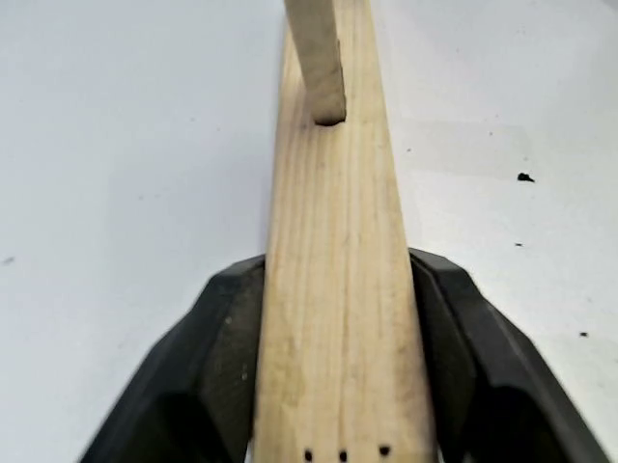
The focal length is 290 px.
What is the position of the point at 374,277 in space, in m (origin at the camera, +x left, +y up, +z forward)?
(-0.016, -0.008, 0.080)

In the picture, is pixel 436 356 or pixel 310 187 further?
pixel 310 187

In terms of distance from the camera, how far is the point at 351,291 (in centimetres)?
7.9

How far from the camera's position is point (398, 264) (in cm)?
8.1

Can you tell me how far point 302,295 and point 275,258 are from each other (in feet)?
0.047

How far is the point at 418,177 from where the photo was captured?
12.1cm

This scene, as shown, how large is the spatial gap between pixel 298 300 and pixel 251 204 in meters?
0.054

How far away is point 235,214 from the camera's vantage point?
115 millimetres

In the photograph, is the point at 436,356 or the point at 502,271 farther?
the point at 502,271

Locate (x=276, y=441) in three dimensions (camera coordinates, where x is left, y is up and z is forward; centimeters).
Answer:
(0.9, -4.4, 6.6)

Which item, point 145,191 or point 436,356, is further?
point 145,191

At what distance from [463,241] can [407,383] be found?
0.203 ft

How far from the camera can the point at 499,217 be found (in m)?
0.111

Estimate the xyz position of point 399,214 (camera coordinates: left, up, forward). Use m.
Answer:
(-0.025, 0.010, 0.088)

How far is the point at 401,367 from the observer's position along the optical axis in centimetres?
7.0

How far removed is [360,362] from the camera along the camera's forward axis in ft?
0.234

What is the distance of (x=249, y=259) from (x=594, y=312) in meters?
0.111

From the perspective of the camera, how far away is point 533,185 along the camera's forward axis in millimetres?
116

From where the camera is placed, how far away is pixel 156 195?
0.399 feet
